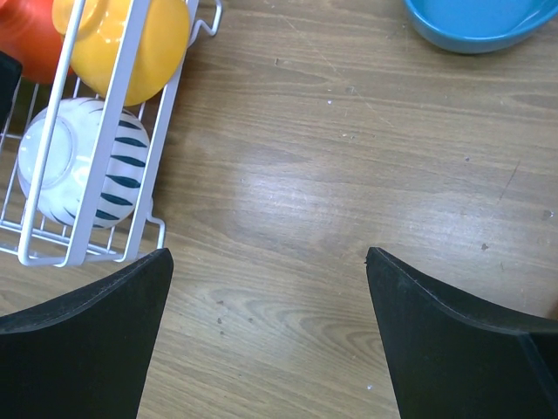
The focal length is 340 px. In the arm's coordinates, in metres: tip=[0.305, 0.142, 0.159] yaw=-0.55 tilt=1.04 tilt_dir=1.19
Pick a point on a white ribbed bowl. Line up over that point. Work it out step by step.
White ribbed bowl: at (73, 170)
Spot straight below the gripper: (322, 258)
Gap right in the picture ≈ -0.164 m
Gap up in the picture ≈ 0.064 m
Picture right, in the arm's axes = (cos(yaw), sin(yaw)) = (cos(-0.55), sin(-0.55)) = (0.853, -0.523)
Picture up, in the arm's axes = (-sin(yaw), cos(yaw)) = (0.523, 0.853)
Move = gap right · picture right + gap up · picture up = -0.164 · (0.853, -0.523) + 0.064 · (0.523, 0.853) = (-0.106, 0.140) m
Goal = tip + move = (0.305, 0.142) + (-0.106, 0.140) = (0.199, 0.282) m
Distance to move = √((-0.106)² + 0.140²) = 0.176 m
Already lined up (within 0.02 m)? 0.176 ≥ 0.02, so no
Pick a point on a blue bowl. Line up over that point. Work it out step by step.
Blue bowl: at (475, 22)
Spot straight below the gripper: (322, 258)
Gap right in the picture ≈ 0.129 m
Gap up in the picture ≈ 0.182 m
Picture right, in the arm's axes = (cos(yaw), sin(yaw)) = (cos(-0.55), sin(-0.55)) = (0.853, -0.523)
Picture up, in the arm's axes = (-sin(yaw), cos(yaw)) = (0.523, 0.853)
Move = gap right · picture right + gap up · picture up = 0.129 · (0.853, -0.523) + 0.182 · (0.523, 0.853) = (0.205, 0.088) m
Goal = tip + move = (0.305, 0.142) + (0.205, 0.088) = (0.510, 0.230) m
Distance to move = √(0.205² + 0.088²) = 0.223 m
Already lined up (within 0.02 m)? 0.223 ≥ 0.02, so no
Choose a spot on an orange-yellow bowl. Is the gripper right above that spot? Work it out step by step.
Orange-yellow bowl: at (162, 44)
Spot straight below the gripper: (322, 258)
Gap right in the picture ≈ -0.104 m
Gap up in the picture ≈ 0.162 m
Picture right, in the arm's axes = (cos(yaw), sin(yaw)) = (cos(-0.55), sin(-0.55)) = (0.853, -0.523)
Picture up, in the arm's axes = (-sin(yaw), cos(yaw)) = (0.523, 0.853)
Move = gap right · picture right + gap up · picture up = -0.104 · (0.853, -0.523) + 0.162 · (0.523, 0.853) = (-0.004, 0.193) m
Goal = tip + move = (0.305, 0.142) + (-0.004, 0.193) = (0.301, 0.335) m
Distance to move = √((-0.004)² + 0.193²) = 0.193 m
Lined up (within 0.02 m)? 0.193 ≥ 0.02, so no
